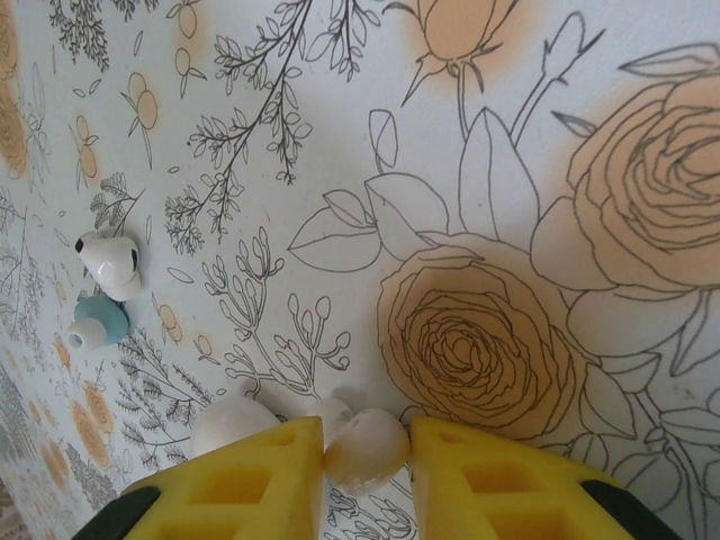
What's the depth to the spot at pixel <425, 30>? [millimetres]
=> 66 mm, roughly.
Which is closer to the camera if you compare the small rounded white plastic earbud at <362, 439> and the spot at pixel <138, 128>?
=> The small rounded white plastic earbud at <362, 439>, it seems.
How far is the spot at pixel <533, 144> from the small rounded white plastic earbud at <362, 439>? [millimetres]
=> ~63 mm
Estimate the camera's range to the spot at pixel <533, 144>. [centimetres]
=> Maybe 6.2 cm.
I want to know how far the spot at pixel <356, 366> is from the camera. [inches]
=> About 3.8 in from the camera.
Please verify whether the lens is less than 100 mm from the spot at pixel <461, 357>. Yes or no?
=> Yes.
